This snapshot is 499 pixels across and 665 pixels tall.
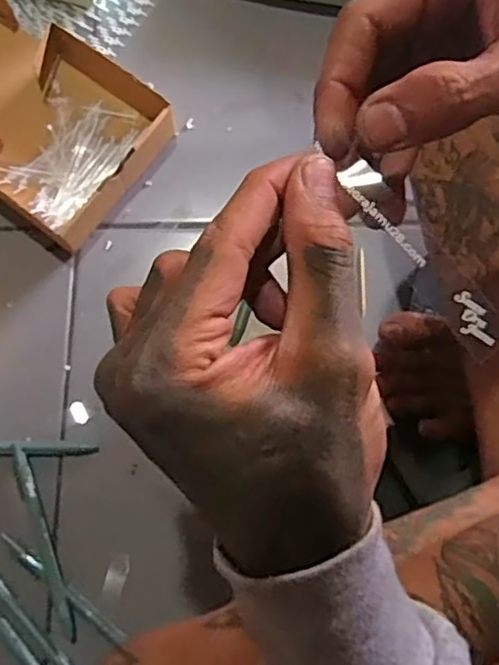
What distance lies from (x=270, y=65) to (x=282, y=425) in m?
0.504

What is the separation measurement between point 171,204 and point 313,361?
0.424 meters

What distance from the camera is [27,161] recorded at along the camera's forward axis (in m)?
0.578

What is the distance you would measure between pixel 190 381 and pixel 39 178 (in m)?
0.460

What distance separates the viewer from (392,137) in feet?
0.683

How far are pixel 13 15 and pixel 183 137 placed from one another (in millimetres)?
223

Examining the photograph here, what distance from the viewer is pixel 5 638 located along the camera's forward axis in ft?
1.675

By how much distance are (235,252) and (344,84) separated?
75 mm

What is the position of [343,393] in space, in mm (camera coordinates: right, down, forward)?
(27, 16, 194)

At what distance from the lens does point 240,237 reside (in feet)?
0.635

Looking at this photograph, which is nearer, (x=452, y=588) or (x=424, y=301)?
(x=452, y=588)

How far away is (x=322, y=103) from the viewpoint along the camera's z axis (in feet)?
0.706

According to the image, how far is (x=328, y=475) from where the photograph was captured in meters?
0.198

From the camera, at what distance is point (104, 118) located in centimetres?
58.6

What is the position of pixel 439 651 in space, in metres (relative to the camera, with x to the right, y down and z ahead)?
(0.060, 0.099, 0.232)

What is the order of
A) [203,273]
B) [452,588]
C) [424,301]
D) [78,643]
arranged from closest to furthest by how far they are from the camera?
[203,273], [452,588], [78,643], [424,301]

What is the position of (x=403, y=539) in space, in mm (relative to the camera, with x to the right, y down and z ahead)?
(80, 105, 368)

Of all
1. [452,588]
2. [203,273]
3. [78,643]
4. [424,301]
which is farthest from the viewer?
[424,301]

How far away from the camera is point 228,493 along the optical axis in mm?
206

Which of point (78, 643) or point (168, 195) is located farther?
point (168, 195)

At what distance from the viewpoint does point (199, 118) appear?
59.4cm

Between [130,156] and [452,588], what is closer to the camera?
[452,588]

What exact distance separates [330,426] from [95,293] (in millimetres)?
401
